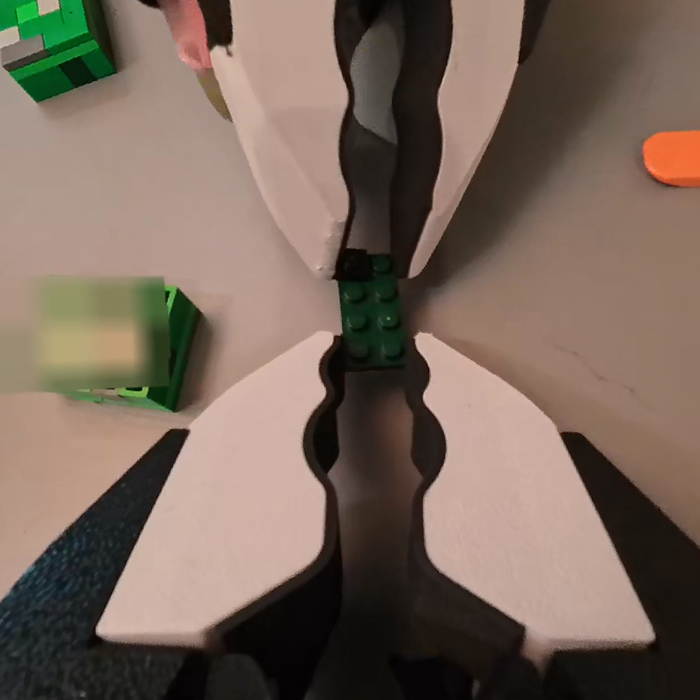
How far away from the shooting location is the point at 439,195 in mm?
131

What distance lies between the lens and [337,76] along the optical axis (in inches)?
4.47

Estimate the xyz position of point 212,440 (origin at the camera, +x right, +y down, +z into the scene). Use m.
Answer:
(-0.023, 0.016, 0.093)

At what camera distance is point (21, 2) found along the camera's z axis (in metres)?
0.20

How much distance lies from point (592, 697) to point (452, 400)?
2.16 inches

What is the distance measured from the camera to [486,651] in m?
0.07

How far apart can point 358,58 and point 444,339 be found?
93 mm

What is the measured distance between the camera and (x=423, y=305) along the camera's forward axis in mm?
153

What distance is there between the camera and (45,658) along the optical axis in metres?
0.06

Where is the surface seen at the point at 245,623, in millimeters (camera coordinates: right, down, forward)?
(-12, 33, 63)

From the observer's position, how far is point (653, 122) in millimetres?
160

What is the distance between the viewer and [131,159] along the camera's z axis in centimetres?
19.0

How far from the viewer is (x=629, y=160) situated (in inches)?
6.21

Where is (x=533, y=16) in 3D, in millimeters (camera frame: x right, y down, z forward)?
(42, -76, 125)
